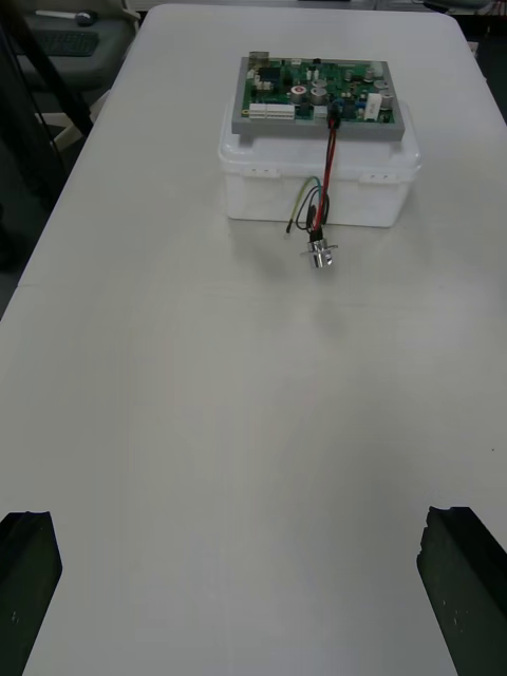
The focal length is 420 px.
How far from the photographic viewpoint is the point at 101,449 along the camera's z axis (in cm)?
41.5

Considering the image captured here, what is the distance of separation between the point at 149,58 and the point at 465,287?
79.4 centimetres

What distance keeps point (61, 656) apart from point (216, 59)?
100.7 centimetres

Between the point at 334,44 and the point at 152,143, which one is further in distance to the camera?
the point at 334,44

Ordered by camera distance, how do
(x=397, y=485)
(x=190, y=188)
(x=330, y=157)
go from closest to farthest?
(x=397, y=485)
(x=330, y=157)
(x=190, y=188)

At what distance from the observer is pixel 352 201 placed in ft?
1.740

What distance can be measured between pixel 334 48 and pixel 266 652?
1.077 metres

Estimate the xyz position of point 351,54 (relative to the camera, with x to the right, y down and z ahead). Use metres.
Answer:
(0.220, -0.613, 0.890)

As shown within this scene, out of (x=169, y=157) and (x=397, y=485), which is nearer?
(x=397, y=485)

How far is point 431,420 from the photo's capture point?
0.436 meters

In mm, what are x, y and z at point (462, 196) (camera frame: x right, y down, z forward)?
(328, -216, 636)

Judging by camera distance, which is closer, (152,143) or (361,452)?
(361,452)

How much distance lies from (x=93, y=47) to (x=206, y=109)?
89.8cm

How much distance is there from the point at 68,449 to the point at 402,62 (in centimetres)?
98.0

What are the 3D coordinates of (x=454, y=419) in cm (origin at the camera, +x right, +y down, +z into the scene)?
(21.7, 8.9, 43.7)

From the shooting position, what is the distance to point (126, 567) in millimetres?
358

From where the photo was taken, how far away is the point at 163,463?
0.408m

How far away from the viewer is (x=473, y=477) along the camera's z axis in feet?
1.325

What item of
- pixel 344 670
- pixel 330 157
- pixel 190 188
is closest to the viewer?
pixel 344 670

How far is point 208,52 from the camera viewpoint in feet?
2.915

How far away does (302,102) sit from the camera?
471 millimetres

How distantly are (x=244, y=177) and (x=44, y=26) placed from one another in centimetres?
142.7

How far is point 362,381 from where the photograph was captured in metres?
0.460
